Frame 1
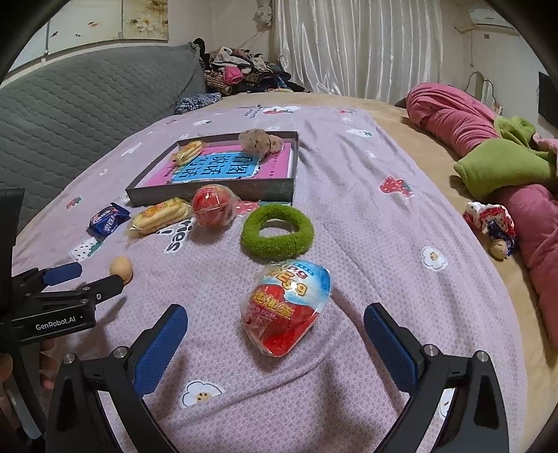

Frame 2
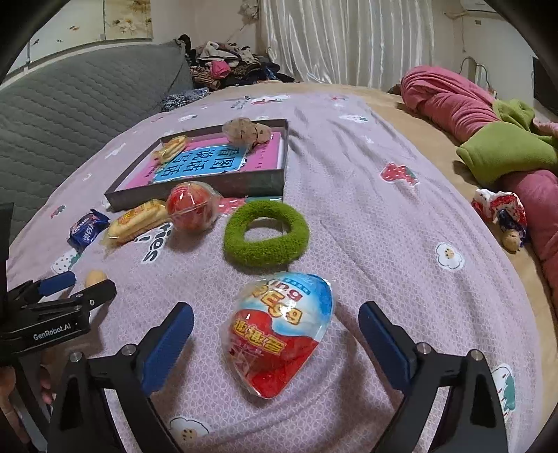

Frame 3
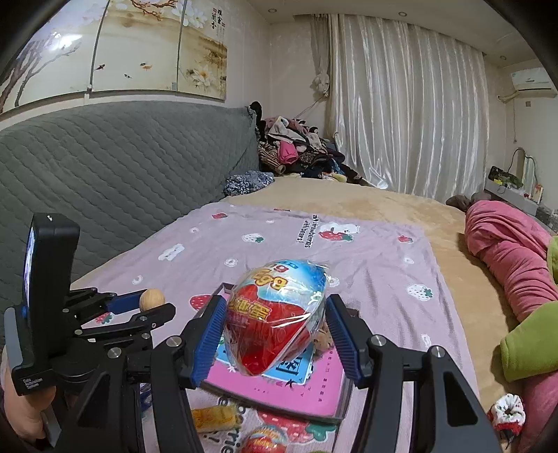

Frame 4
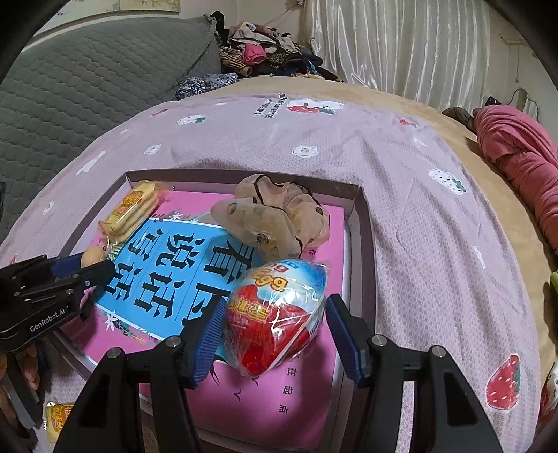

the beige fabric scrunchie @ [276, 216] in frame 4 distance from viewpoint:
131 mm
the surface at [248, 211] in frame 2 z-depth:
199 mm
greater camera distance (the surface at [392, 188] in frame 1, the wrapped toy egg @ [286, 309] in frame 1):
The surface at [392, 188] in frame 1
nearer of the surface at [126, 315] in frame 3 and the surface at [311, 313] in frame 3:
The surface at [311, 313] in frame 3
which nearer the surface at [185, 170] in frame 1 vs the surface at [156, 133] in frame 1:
The surface at [185, 170] in frame 1
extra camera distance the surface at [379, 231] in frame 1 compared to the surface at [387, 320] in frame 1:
142 mm
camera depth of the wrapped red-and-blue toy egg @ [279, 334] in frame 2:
94 mm
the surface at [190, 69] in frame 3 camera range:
1001 mm
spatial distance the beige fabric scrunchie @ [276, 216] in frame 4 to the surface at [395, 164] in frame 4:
234 mm
